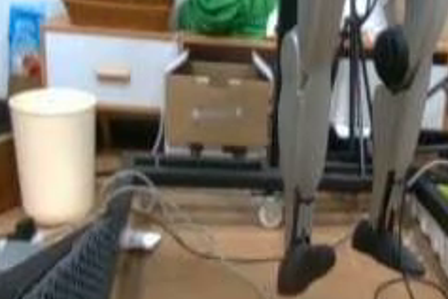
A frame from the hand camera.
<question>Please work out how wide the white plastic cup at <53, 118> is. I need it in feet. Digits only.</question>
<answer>0.7</answer>
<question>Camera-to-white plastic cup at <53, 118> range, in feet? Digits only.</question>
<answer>5.8</answer>
